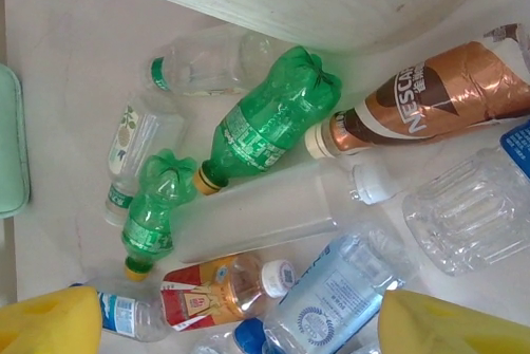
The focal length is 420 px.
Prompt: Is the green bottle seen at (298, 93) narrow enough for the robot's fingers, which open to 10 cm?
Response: yes

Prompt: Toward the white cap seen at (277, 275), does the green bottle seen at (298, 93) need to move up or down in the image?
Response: down

